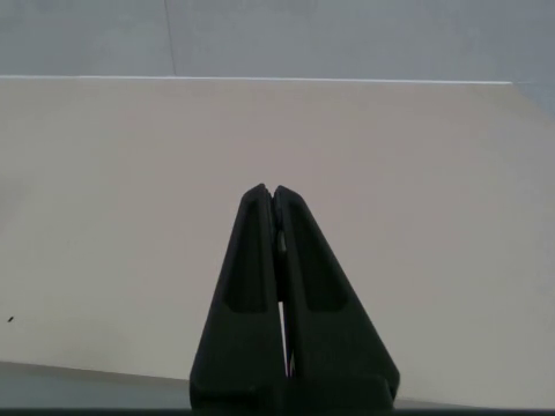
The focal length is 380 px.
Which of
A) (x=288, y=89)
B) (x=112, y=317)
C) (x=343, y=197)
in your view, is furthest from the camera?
(x=288, y=89)

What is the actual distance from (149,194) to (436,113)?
17.51 inches

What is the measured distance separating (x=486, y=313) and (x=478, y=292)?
2.2 cm

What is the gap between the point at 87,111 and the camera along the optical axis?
0.561 m

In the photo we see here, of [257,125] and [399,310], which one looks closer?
[399,310]

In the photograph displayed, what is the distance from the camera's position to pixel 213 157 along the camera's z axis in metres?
0.492

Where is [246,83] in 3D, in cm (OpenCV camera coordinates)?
(-5.3, -21.1, 64.0)

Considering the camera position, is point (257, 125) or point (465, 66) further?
point (465, 66)

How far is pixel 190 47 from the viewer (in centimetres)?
71.7

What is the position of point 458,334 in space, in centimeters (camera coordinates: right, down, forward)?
(15.3, 10.8, 33.5)

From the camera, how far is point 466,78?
0.757 m

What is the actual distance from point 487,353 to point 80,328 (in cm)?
34.4

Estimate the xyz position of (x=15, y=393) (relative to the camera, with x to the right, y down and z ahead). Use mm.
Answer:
(-220, 157, 298)

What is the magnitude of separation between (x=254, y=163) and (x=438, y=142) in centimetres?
26.0

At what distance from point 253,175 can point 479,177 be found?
0.282m

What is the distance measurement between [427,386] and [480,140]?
381 mm

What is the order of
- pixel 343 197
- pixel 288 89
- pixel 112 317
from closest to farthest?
pixel 112 317 → pixel 343 197 → pixel 288 89

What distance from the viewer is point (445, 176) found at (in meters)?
0.491

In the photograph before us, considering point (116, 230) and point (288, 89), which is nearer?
point (116, 230)

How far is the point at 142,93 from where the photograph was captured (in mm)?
604

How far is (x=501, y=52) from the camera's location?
72.7cm

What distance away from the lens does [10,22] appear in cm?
68.0

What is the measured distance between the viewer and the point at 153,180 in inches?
17.81
